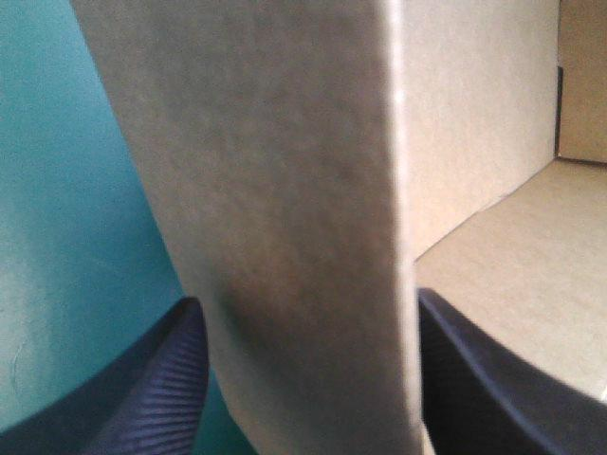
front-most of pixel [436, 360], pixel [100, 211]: pixel [436, 360]
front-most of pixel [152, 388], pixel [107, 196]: pixel [152, 388]
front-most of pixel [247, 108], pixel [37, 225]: pixel [247, 108]
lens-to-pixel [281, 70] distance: 7.0 cm
